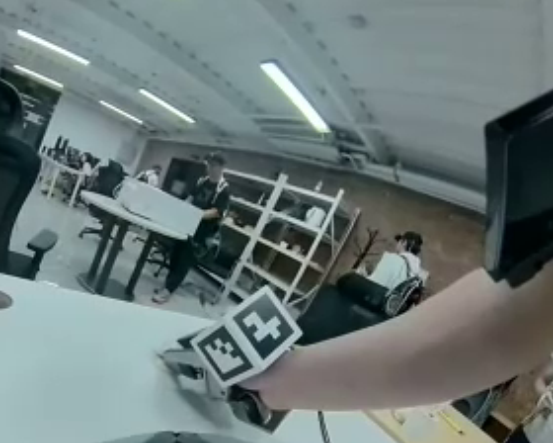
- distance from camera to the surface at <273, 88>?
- That's 411.1 cm.
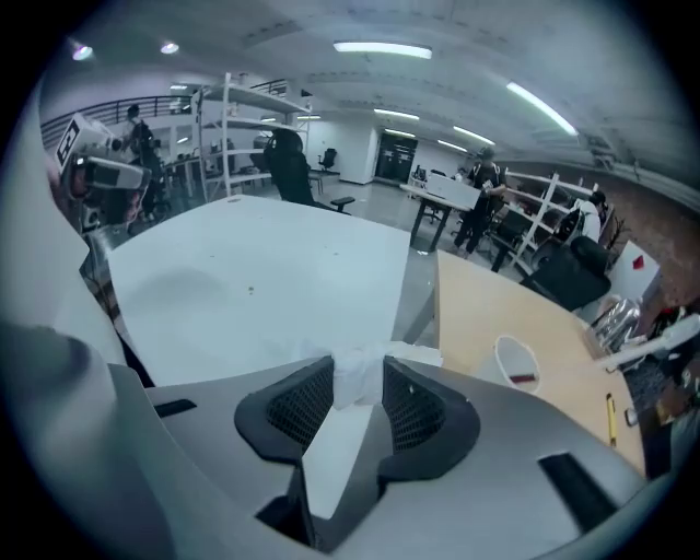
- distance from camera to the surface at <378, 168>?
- That's 609.7 cm.
